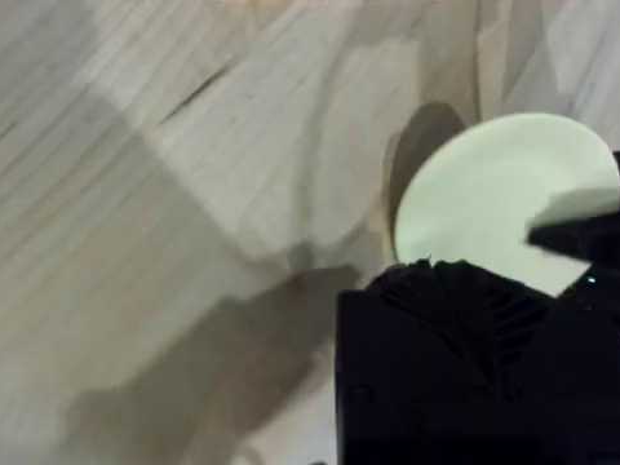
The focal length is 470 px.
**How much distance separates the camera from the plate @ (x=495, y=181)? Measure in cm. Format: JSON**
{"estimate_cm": 22.8}

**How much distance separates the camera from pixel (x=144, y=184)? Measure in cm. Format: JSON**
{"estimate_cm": 14.0}

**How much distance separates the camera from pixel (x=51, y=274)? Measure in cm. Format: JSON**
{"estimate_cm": 12.7}

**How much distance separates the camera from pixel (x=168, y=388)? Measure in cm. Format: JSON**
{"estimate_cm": 15.9}

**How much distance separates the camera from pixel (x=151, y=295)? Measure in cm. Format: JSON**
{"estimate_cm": 14.9}

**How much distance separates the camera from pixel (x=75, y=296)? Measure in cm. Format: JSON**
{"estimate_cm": 13.2}

